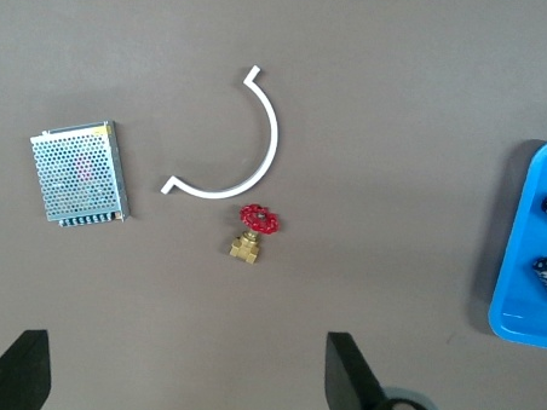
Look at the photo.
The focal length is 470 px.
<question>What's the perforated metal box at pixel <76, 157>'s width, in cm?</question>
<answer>About 10.4 centimeters.</answer>
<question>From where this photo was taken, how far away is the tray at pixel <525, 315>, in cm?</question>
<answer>About 62.1 centimeters.</answer>
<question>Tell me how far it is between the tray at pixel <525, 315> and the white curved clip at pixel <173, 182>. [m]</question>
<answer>About 0.501 meters.</answer>
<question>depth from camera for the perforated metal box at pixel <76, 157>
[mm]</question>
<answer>About 590 millimeters.</answer>
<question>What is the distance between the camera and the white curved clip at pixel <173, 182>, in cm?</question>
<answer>About 59.9 centimeters.</answer>
